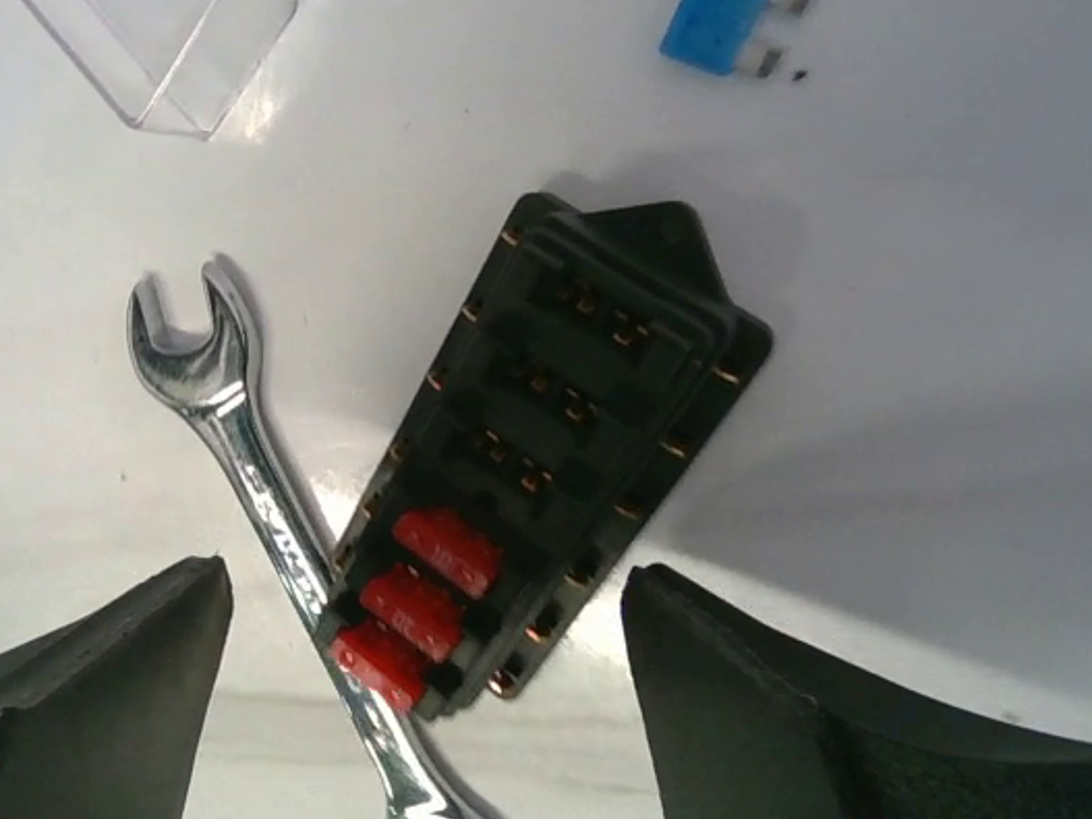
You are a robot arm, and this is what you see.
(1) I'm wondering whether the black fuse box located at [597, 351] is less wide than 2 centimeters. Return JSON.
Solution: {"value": false}
